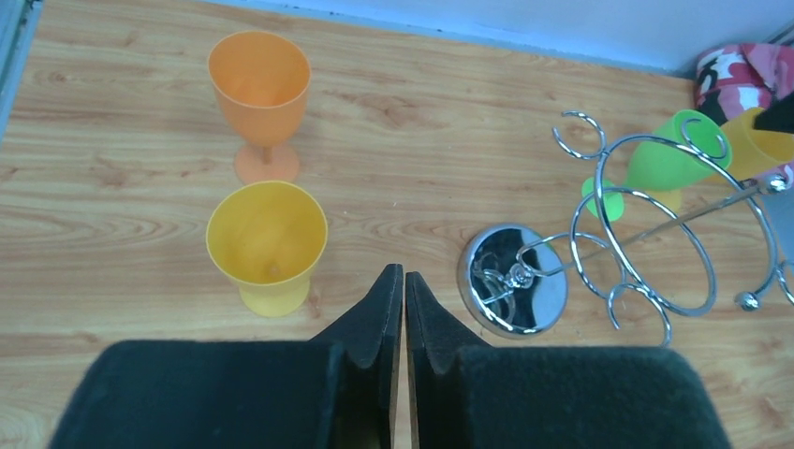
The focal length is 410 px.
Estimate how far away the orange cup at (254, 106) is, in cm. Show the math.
Real span: about 7.1 cm
Endpoints: (220, 109), (305, 103)
Span in the image = sqrt((305 - 220)^2 + (109 - 103)^2) = 85 px
Depth = focal length * real span / span in the image = 410 * 7.1 / 85 = 34.2 cm
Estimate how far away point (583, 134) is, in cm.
65.0
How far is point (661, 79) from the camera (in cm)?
75.9
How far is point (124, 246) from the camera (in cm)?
41.4
